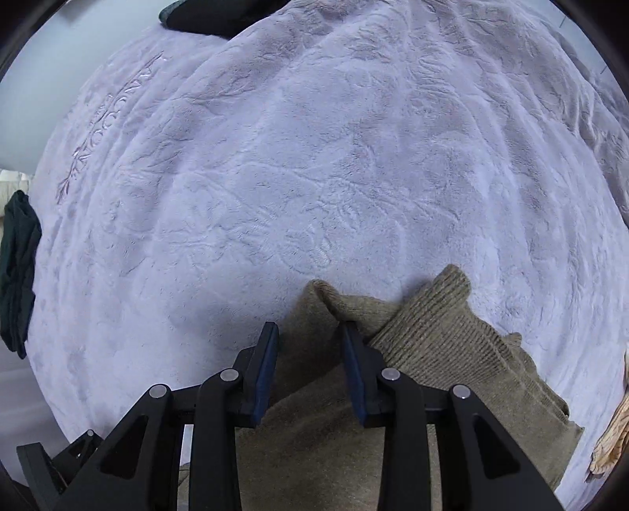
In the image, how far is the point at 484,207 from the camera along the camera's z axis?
119 millimetres

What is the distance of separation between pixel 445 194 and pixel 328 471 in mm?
178

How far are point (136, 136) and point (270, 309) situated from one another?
18.5 cm

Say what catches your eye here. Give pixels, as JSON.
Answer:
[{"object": "blanket", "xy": [106, 130]}]

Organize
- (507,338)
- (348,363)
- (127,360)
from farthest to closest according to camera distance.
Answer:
(127,360) → (507,338) → (348,363)

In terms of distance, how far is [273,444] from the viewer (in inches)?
4.30

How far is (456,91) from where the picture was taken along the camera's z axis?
12.2 centimetres

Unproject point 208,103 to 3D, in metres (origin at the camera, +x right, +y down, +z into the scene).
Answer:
(-0.073, -0.116, 0.130)

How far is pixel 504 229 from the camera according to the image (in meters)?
0.118

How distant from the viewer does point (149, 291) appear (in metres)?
0.138

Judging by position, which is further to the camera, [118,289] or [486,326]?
[118,289]

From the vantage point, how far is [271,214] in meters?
0.129

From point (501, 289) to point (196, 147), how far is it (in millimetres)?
221

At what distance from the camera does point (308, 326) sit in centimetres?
11.7

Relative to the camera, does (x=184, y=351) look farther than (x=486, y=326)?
Yes

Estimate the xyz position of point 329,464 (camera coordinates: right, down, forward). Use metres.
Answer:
(0.011, 0.113, 0.103)

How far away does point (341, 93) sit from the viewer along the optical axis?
0.408ft

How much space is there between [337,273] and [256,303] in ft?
0.154
